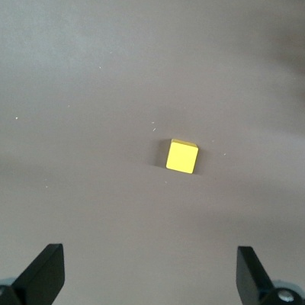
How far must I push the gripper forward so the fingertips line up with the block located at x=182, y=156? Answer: about 37.5 cm
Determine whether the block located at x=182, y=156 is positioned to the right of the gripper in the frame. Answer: yes
